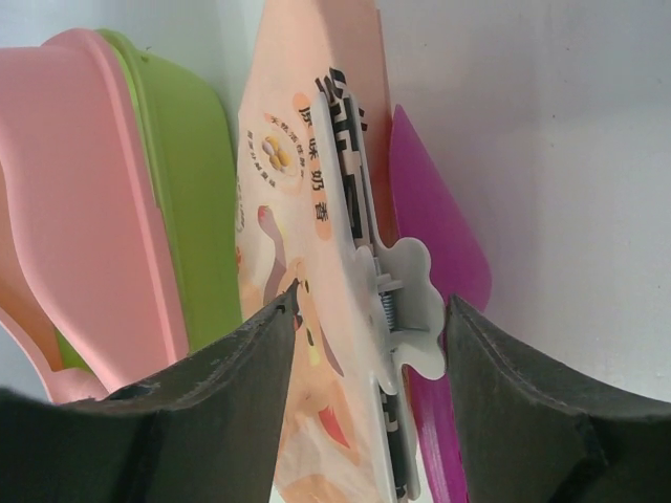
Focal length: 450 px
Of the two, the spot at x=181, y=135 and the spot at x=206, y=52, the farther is the spot at x=206, y=52.
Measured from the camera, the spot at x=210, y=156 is 34.2 centimeters away.
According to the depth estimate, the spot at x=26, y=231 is 27.1 centimeters from the camera.
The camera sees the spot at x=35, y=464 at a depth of 4.2 centimeters.
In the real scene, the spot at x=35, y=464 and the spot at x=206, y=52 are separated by 38.8 centimeters, point to point.
